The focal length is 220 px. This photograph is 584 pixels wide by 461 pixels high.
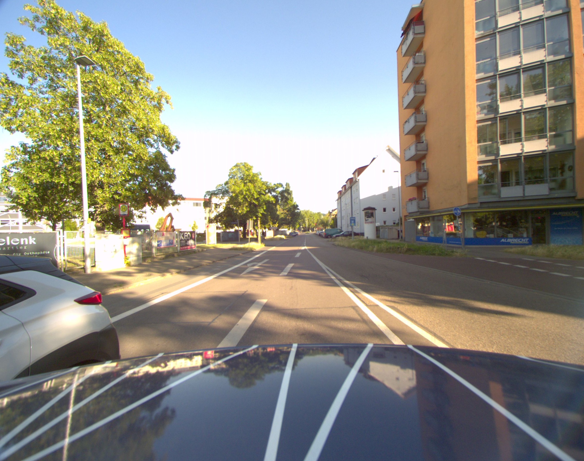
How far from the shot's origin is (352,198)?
57.0 m

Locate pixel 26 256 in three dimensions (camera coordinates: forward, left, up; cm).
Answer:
(766, 895, -87)

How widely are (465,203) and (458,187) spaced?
1818 mm

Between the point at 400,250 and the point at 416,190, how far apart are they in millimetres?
12553

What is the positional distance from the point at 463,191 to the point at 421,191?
7.09 metres

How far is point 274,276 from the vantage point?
8.74 m

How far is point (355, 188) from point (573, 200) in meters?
39.6

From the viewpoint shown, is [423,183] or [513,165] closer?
[513,165]

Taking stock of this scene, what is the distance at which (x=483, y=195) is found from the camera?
51.6 feet

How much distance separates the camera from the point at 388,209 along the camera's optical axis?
46651 mm

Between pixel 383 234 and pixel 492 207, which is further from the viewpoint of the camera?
pixel 383 234

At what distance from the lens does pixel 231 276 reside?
30.0ft

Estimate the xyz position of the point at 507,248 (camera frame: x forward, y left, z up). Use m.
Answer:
(14.88, -14.60, -1.25)

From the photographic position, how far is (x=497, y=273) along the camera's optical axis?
326 inches

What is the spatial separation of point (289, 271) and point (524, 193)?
15905 mm

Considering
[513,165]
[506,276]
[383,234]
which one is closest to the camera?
[506,276]

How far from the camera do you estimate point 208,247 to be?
2331 cm

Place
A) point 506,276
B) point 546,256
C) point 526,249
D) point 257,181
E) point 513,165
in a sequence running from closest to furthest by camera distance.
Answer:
point 506,276 → point 546,256 → point 526,249 → point 513,165 → point 257,181

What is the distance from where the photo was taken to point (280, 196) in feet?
86.9

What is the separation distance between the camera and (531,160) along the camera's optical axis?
14771 mm

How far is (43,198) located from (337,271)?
1645cm

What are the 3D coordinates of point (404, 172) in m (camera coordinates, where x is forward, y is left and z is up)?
(26.28, -13.30, 6.83)

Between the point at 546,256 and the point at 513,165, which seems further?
the point at 513,165
